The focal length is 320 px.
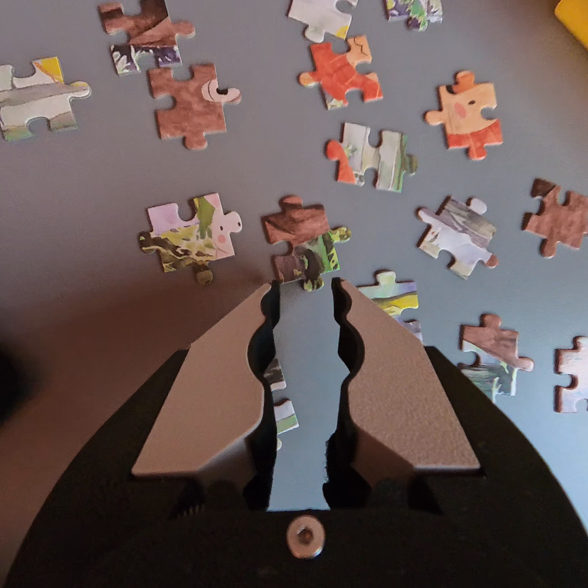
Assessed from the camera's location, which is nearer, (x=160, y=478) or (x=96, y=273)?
(x=160, y=478)

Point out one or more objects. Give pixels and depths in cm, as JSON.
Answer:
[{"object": "eye", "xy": [193, 105], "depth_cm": 16.7}]

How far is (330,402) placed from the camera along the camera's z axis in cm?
15.7

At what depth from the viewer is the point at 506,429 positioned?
0.07 meters

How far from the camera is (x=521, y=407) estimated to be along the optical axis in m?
0.16

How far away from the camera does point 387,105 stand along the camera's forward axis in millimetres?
175

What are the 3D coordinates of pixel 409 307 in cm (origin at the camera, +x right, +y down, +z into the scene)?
(6.1, 0.8, 16.4)

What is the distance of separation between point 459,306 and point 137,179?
0.569 feet

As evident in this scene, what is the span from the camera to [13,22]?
166mm

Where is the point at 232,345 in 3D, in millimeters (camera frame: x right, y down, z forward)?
(-18, 16, 96)

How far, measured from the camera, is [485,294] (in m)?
0.17

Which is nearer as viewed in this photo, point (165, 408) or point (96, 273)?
point (165, 408)

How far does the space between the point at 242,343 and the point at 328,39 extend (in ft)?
0.56

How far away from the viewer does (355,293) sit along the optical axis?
0.12m

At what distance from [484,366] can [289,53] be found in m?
0.19

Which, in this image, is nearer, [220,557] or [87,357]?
[220,557]

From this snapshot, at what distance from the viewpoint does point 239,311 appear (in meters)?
0.11

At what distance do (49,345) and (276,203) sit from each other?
0.12 meters
